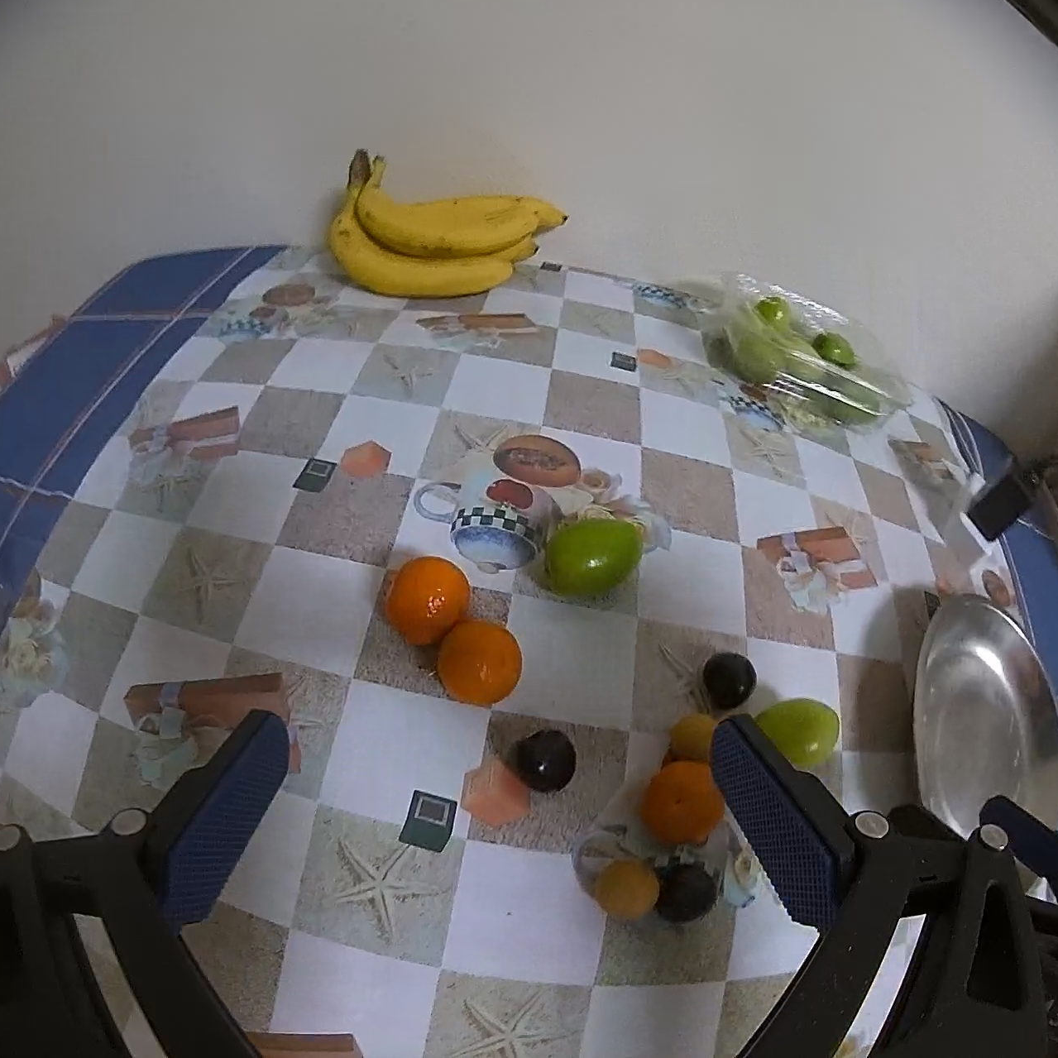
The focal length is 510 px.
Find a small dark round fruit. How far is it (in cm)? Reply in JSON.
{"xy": [543, 764], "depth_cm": 19.3}
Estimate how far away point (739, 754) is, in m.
0.092
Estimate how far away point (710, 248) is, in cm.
39.9
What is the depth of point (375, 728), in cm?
21.3
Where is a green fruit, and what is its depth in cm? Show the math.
Location: (590, 555)
Opposite edges: (593, 519), (593, 596)
Span in pixels = 596 − 519 = 77 px
Real span ≈ 3.7 cm
Distance from the camera = focal length × real span ÷ span in pixels = 510 × 3.7 ÷ 77 = 24.5 cm
